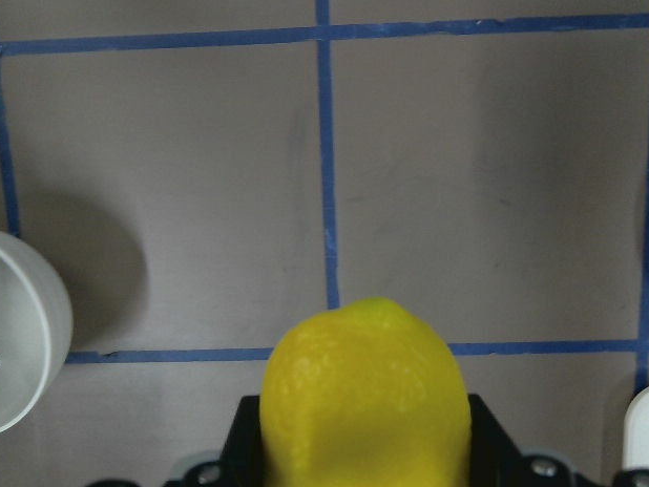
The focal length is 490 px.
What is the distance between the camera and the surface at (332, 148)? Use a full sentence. The photo places the surface at (332, 148) at a depth of 0.358m.
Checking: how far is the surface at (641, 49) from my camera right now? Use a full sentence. The camera sees the surface at (641, 49) at a depth of 0.340m.
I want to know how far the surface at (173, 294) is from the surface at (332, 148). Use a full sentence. The distance from the surface at (173, 294) to the surface at (332, 148) is 0.166m.
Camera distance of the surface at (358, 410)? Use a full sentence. From the viewpoint of this photo, the surface at (358, 410) is 0.131m away.
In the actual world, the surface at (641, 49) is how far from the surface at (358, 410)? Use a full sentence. The surface at (641, 49) and the surface at (358, 410) sit about 0.349m from each other.
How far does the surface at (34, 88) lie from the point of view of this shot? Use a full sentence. The surface at (34, 88) sits 0.357m from the camera.
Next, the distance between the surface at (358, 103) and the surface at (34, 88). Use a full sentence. In the real scene, the surface at (358, 103) and the surface at (34, 88) are separated by 0.238m, point to point.
